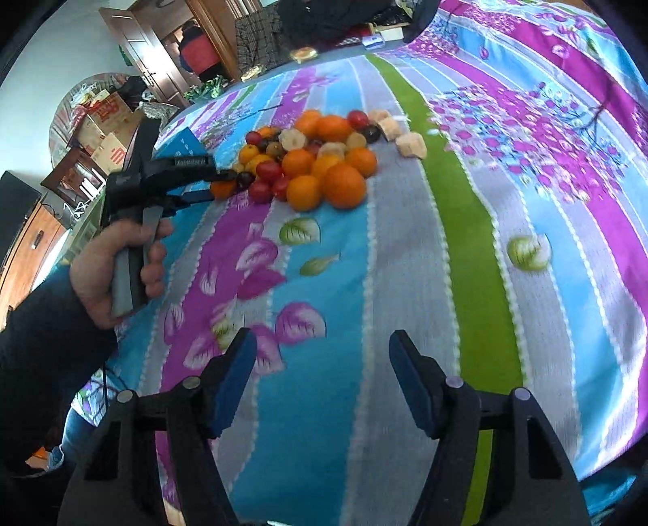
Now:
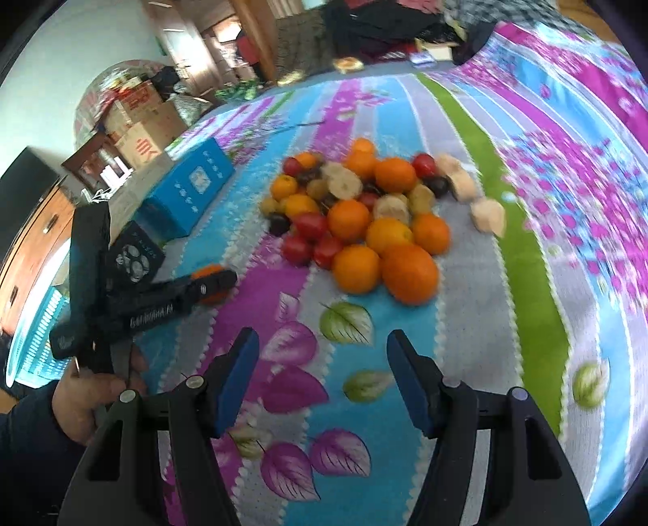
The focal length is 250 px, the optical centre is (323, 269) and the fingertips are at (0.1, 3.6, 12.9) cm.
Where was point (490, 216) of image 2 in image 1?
[411, 144]
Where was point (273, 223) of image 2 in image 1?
[241, 179]
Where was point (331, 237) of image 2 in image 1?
[284, 176]
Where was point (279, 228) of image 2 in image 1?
[246, 182]
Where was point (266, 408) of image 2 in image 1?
[239, 298]
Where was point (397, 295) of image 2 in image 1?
[336, 203]
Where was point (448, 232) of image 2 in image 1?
[375, 157]
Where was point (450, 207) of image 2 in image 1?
[381, 146]
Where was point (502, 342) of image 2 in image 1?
[425, 222]
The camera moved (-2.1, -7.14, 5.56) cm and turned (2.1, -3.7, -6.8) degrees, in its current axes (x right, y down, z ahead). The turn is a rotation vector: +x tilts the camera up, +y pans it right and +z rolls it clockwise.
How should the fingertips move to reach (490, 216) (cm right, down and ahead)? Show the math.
Same point in image 1: (411, 144)
Lens distortion: too large to triangulate
Depth ≈ 18.2 cm
Right of the camera ≈ 14.8 cm
Down from the camera ≈ -4.7 cm
From the fingertips = (right, down, depth) - fingertips = (14.8, -4.7, 18.2) - (0.1, 3.6, 12.9) = (14.7, -8.3, 5.3) cm
Would the fingertips close on that exact spot? no
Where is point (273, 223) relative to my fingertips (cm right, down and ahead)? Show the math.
Same point in image 1: (241, 179)
Lens distortion: too large to triangulate
Depth ≈ 26.5 cm
Right of the camera ≈ -5.4 cm
Down from the camera ≈ -5.0 cm
From the fingertips = (right, down, depth) - fingertips = (-5.4, -5.0, 26.5) - (0.1, 3.6, 12.9) = (-5.5, -8.6, 13.6) cm
Would the fingertips close on that exact spot? no
